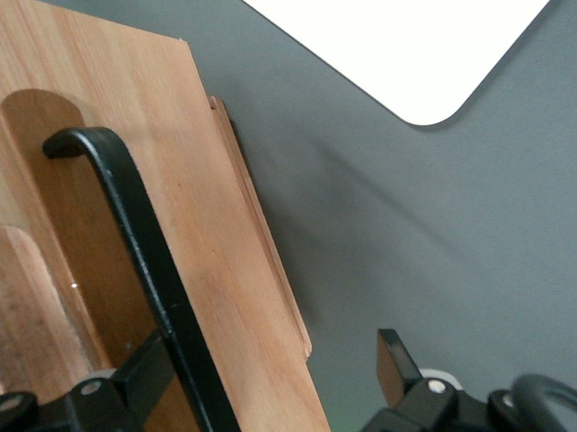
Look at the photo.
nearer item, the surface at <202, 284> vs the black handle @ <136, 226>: The black handle @ <136, 226>.
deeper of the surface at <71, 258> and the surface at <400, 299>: The surface at <400, 299>.
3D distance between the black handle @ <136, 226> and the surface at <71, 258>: 3.9 cm.
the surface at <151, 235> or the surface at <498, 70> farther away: The surface at <498, 70>.
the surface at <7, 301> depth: 12.1 cm.
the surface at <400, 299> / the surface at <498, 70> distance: 23.5 cm.
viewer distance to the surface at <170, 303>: 12.6 cm.
